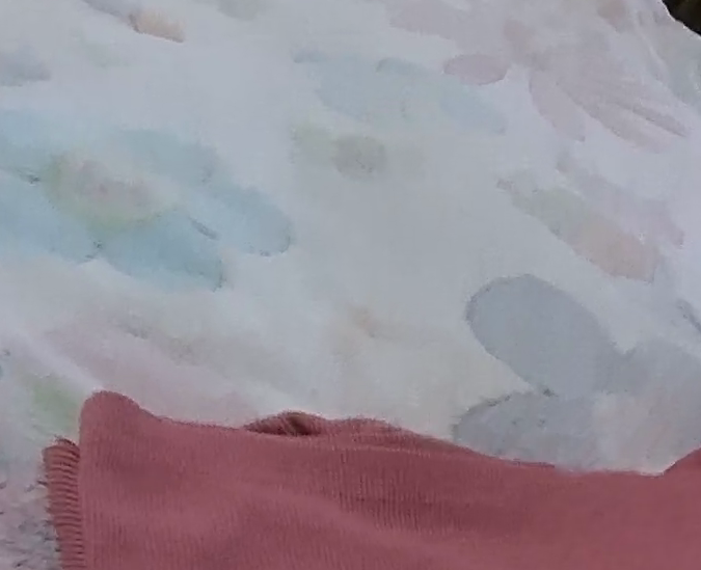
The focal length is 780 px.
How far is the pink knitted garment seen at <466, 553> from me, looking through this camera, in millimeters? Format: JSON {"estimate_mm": 210}
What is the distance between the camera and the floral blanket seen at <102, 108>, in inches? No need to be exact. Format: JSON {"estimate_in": 16}
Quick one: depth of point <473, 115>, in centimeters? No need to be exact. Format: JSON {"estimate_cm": 55}
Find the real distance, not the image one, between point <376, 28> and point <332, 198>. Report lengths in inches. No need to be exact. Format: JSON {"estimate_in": 13}
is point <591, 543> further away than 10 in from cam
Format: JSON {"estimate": false}
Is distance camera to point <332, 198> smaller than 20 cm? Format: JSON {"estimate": false}
